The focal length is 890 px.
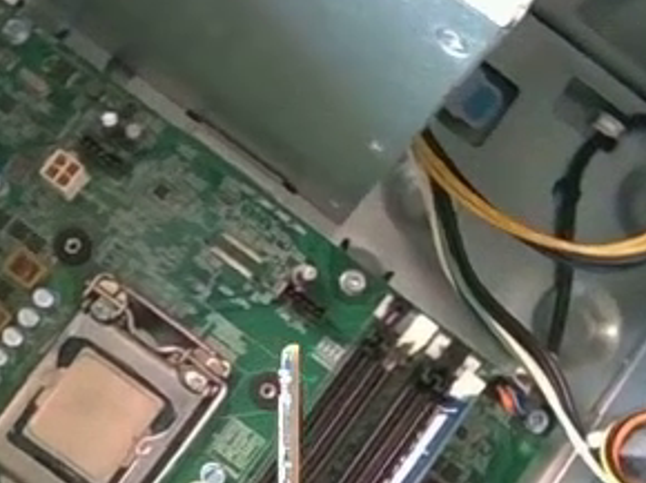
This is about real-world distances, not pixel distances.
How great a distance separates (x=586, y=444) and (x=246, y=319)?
11.1 cm

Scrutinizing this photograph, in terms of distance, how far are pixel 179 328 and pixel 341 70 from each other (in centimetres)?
10.5

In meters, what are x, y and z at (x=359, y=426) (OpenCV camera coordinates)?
(0.011, 0.057, 0.268)

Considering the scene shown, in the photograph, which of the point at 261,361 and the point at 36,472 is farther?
the point at 261,361

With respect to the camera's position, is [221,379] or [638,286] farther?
[638,286]

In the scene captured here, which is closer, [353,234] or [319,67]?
[319,67]

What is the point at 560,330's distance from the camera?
29.7cm

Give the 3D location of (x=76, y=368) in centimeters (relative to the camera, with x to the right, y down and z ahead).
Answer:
(-7.4, 3.8, 25.8)

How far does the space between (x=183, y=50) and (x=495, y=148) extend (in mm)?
116

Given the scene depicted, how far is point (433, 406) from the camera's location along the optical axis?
10.56 inches

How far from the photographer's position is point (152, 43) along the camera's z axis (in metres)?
0.258

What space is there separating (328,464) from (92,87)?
0.138 meters

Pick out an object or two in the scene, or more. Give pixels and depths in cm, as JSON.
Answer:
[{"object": "CPU socket", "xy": [90, 421], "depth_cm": 25.5}]

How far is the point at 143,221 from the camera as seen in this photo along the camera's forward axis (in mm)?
276

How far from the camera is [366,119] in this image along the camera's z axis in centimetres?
21.2

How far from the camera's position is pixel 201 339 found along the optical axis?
0.889 feet

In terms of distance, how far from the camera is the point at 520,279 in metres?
0.303

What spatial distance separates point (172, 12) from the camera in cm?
23.1
